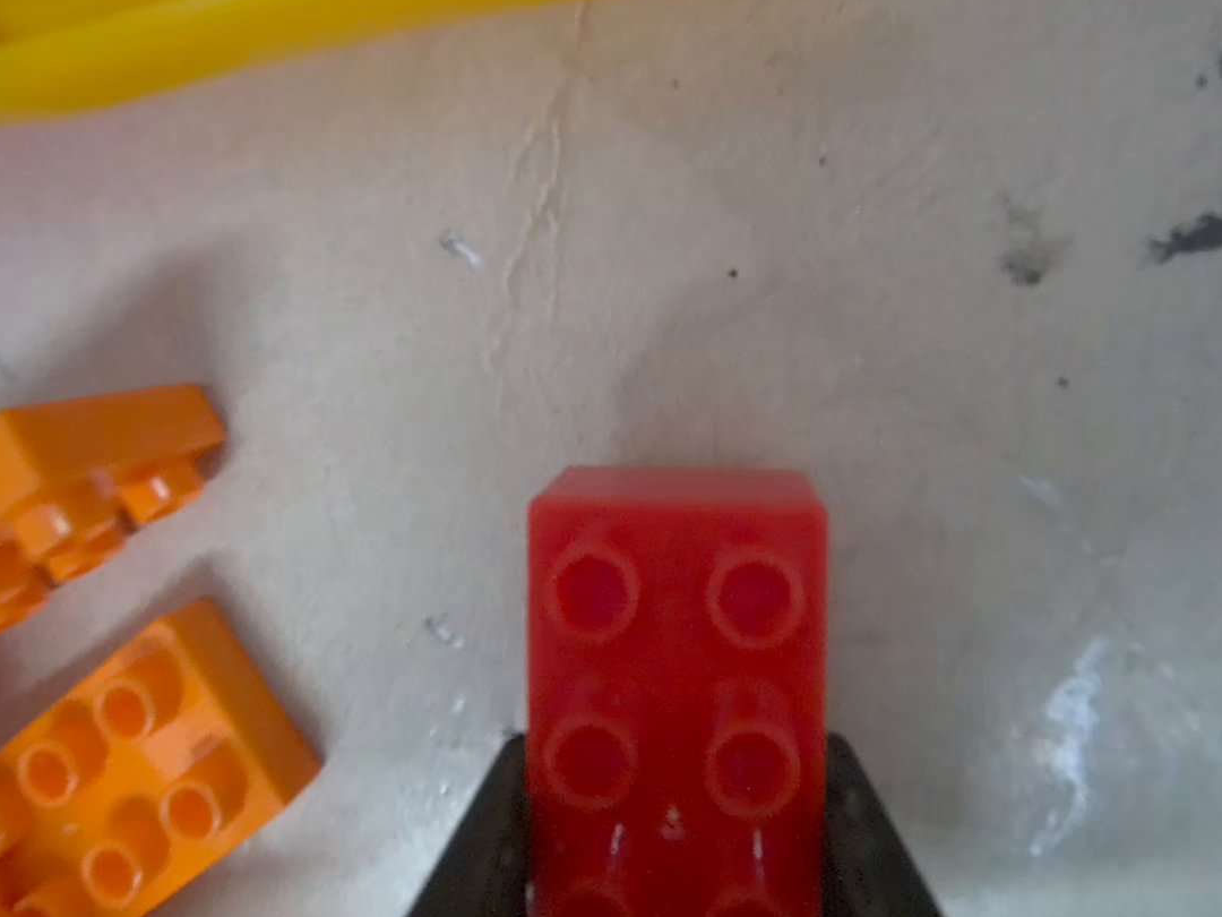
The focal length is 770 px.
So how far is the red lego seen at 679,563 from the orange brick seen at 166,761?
9 centimetres
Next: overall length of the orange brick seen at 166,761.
5 centimetres
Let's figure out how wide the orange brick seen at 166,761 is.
3 centimetres
